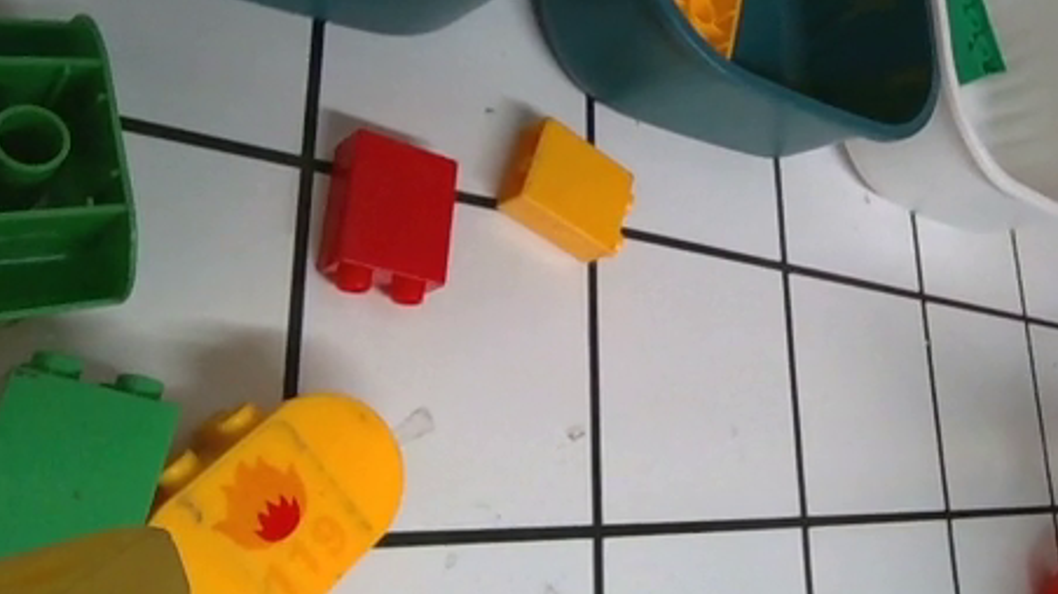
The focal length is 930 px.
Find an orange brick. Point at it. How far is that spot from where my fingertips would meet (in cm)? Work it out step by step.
Where the fingertips would meet: pixel (641, 576), depth ≈ 9.4 cm
Orange brick: pixel (572, 185), depth ≈ 29.5 cm
Forward = object depth - fingertip depth = 29.5 - 9.4 = 20.1 cm
Right of the fingertips ≈ -1.9 cm
Down from the fingertips ≈ -5.1 cm
Straight-line distance = √(forward² + right² + down²) = √(20.1² + (-1.9)² + (-5.1)²) = 20.8 cm
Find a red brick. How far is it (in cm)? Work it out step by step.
Location: (392, 211)
Opposite edges: (379, 289), (400, 139)
Apparent size = √((400 - 379)² + (289 - 139)²) = 151 px
True size ≈ 4.2 cm
Depth = focal length · true size / apparent size = 930 · 4.2 / 151 = 25.9 cm
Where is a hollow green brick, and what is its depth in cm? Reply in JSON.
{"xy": [24, 164], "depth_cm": 17.3}
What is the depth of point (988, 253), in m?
0.49
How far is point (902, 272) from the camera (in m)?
0.43
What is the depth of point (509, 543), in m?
0.27
